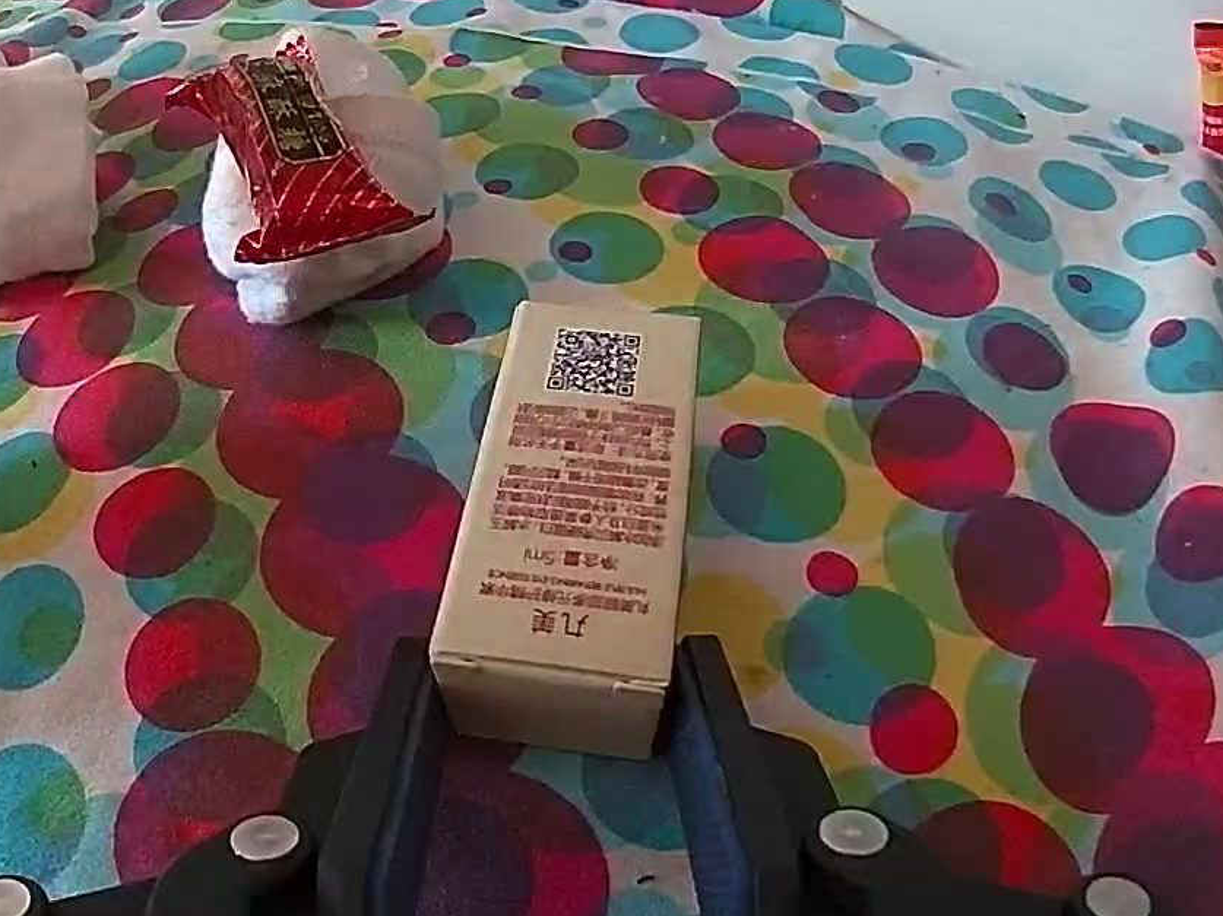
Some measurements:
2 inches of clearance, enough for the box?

yes

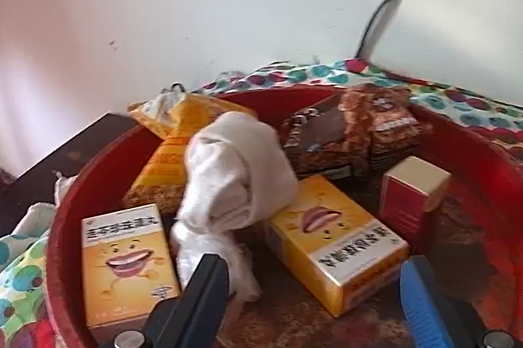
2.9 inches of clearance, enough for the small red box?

yes

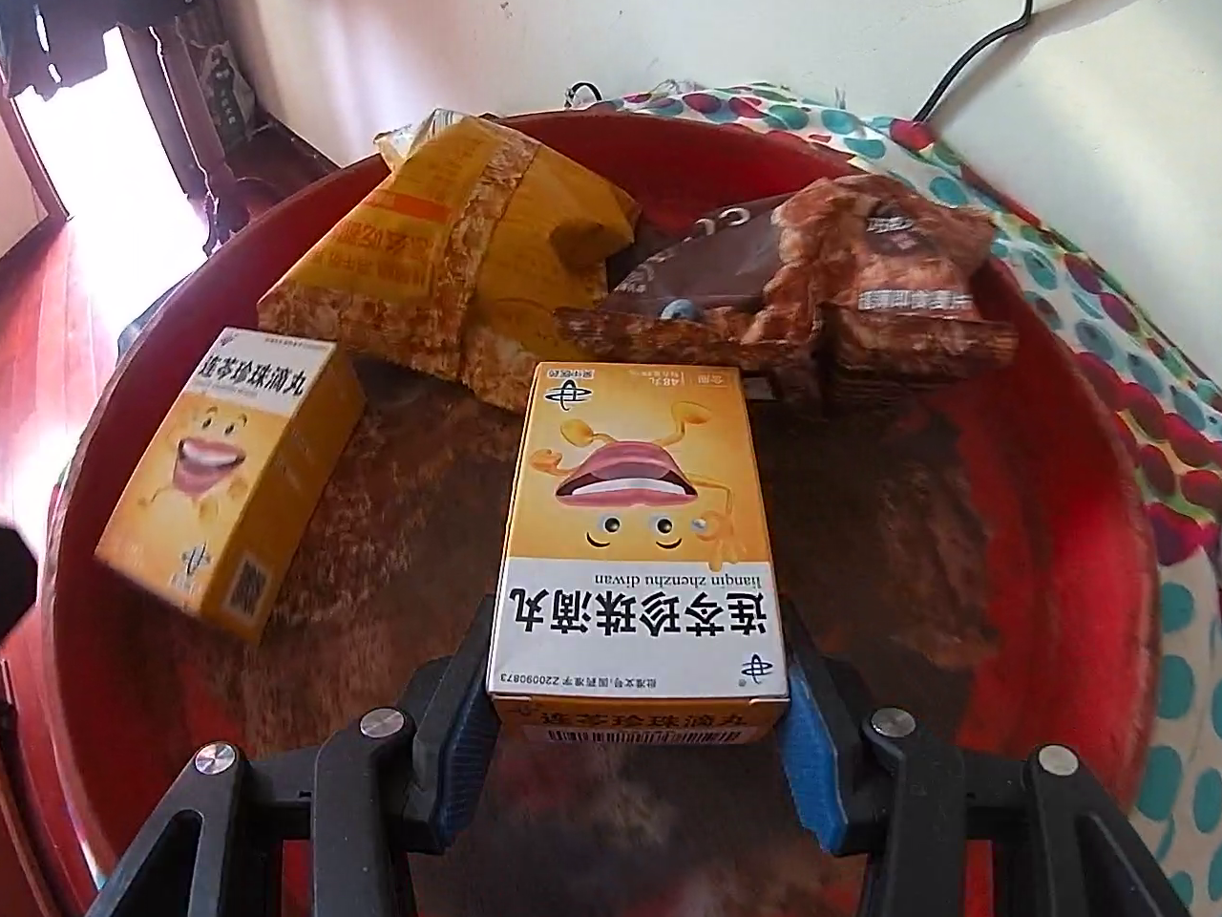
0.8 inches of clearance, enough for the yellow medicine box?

no

